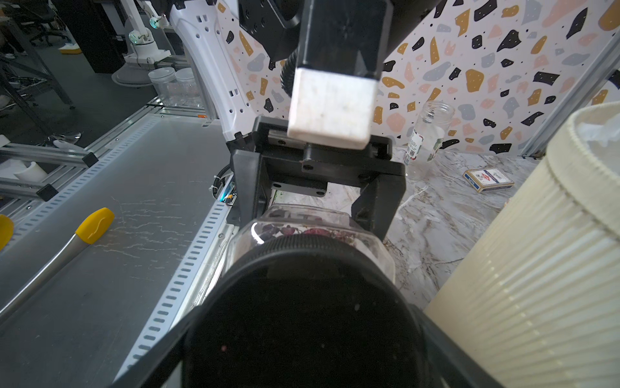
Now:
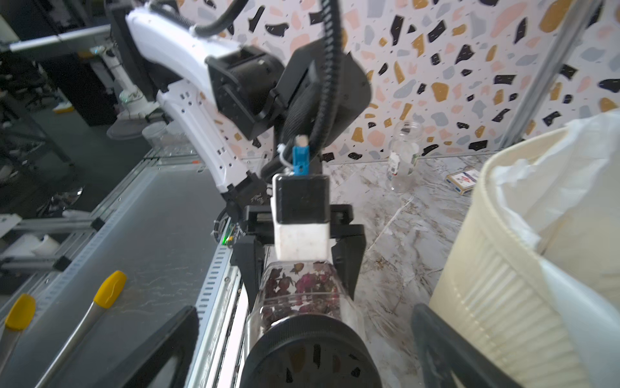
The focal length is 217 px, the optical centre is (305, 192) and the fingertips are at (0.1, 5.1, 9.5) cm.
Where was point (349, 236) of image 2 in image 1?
[385, 174]
